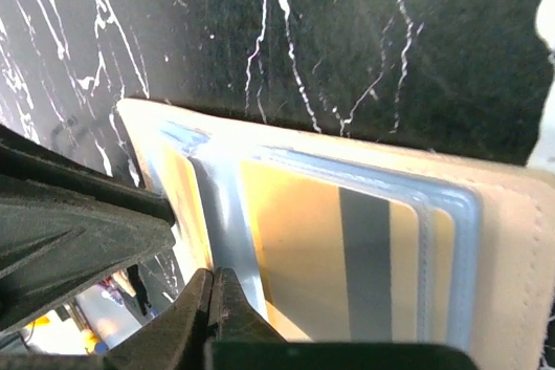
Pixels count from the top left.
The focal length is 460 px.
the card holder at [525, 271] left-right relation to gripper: Right
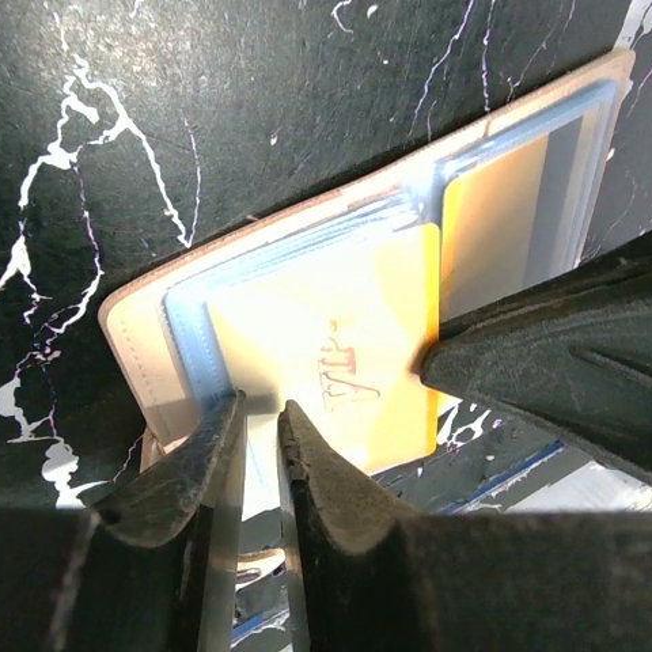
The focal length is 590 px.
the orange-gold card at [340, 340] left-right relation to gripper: Right
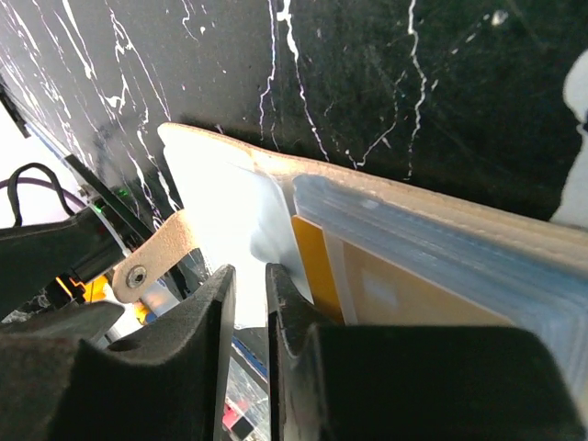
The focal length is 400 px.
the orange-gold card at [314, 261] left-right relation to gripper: Right
